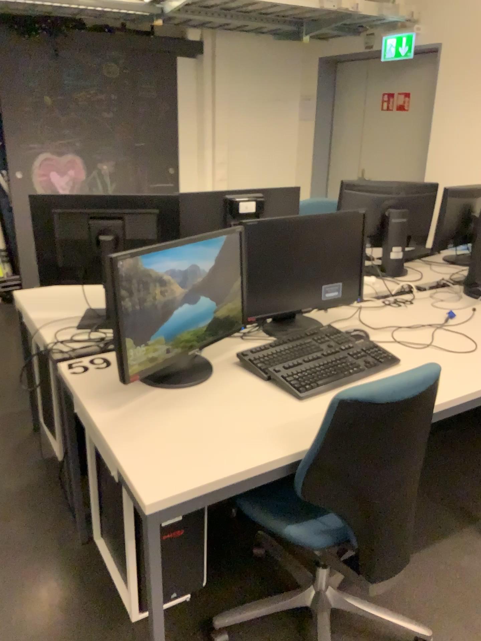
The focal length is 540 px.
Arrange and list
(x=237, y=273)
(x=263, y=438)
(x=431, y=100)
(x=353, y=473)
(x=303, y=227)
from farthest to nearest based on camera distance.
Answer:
(x=431, y=100) > (x=303, y=227) > (x=237, y=273) > (x=263, y=438) > (x=353, y=473)

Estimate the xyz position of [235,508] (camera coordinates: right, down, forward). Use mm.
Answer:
(-12, 598, 1654)

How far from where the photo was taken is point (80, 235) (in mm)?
2043

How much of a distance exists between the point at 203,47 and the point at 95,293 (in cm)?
315

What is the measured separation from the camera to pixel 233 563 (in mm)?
1916

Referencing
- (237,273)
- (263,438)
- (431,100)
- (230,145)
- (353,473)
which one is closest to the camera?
(353,473)

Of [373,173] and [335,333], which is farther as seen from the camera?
[373,173]

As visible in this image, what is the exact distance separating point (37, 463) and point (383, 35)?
378 cm

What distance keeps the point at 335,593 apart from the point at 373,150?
12.8 ft

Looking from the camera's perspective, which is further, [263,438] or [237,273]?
[237,273]

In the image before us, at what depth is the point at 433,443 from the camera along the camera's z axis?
105 inches

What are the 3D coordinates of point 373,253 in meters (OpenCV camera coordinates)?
(0.67, -0.31, 2.71)

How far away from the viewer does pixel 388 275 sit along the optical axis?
2.79 meters

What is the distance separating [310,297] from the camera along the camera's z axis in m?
2.05

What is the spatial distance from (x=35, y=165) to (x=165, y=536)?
352cm

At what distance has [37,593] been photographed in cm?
179

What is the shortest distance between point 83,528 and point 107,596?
0.32 m

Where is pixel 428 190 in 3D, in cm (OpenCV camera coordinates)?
(102, -66, 291)

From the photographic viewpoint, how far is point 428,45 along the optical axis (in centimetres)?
389

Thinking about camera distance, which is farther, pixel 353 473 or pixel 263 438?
pixel 263 438

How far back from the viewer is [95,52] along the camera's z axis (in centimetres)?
422

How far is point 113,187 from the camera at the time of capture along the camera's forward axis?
14.9ft

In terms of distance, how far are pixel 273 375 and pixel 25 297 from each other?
1.24 metres
